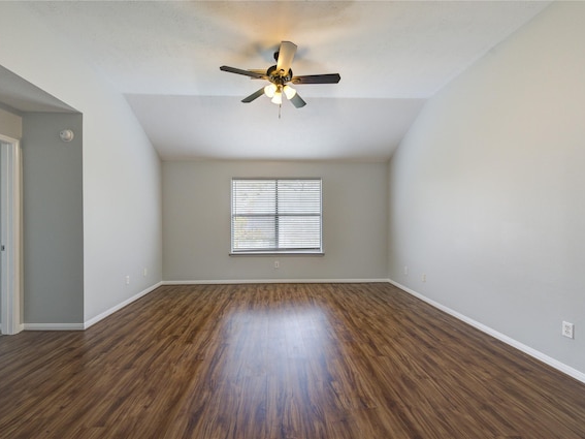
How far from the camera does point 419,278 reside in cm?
437

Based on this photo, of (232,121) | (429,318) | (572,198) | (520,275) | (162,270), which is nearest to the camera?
(572,198)

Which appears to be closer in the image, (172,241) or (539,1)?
(539,1)

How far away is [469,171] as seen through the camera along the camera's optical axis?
332 cm

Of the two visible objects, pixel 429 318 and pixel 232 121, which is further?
pixel 232 121

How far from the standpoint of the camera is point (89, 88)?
9.70 ft

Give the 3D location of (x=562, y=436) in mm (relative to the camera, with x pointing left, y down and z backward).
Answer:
(-1486, 1197, -1583)

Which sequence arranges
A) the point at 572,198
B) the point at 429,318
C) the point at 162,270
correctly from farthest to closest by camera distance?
the point at 162,270
the point at 429,318
the point at 572,198

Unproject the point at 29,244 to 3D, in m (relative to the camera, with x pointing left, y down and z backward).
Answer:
(2.87, 0.27, -2.78)

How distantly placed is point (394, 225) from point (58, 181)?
5088 mm

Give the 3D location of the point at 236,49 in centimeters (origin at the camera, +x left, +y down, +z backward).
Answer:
(59, -177, -278)

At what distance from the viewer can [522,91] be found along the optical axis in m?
2.63

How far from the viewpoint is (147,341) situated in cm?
262

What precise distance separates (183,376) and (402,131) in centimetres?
472

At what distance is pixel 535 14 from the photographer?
8.09 ft

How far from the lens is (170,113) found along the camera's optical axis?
407 cm

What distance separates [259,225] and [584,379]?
443cm

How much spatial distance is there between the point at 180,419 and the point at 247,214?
3979 millimetres

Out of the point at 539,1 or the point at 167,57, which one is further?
the point at 167,57

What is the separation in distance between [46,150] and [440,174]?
15.9ft

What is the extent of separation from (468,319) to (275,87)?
341cm

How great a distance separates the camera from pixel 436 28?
2603 mm

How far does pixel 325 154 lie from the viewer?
5.21 meters
